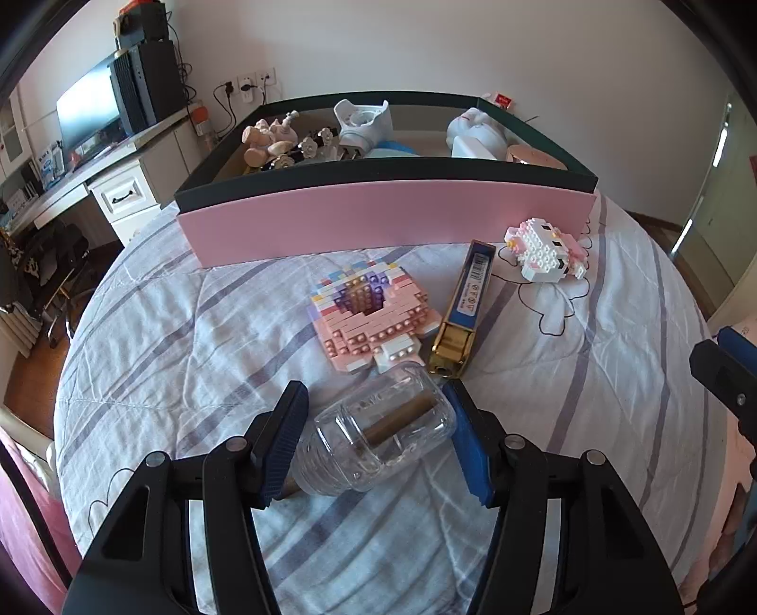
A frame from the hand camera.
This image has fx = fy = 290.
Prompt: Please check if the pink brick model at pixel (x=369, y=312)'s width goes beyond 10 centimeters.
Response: No.

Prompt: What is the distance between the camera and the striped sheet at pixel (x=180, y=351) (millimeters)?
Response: 130 millimeters.

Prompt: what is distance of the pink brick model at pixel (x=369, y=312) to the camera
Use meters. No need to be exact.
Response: 0.13 meters.

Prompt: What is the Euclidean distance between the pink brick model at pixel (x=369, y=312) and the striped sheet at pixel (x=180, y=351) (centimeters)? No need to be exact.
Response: 10 centimeters.

